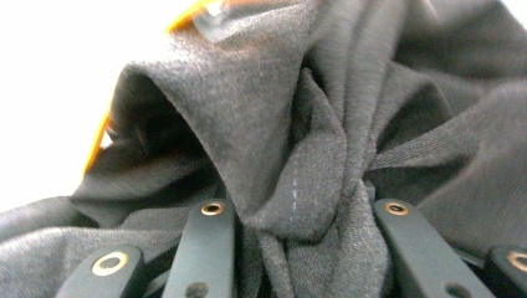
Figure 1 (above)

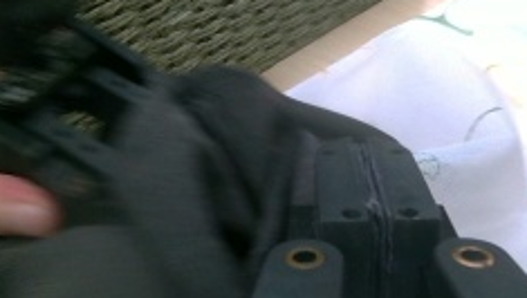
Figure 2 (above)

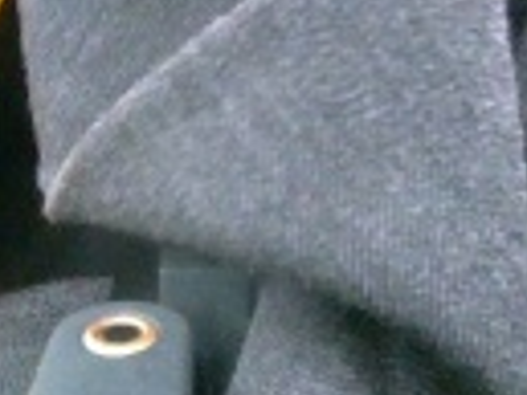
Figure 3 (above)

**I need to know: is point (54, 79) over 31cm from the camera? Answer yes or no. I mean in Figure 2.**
no

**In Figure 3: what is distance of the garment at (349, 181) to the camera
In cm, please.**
8.1cm

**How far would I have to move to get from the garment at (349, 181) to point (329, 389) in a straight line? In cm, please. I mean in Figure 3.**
1.9cm

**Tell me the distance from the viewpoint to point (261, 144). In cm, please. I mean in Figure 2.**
13.2cm

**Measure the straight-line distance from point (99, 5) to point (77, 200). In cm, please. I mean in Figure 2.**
16.3cm

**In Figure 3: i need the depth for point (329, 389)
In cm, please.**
8.0cm

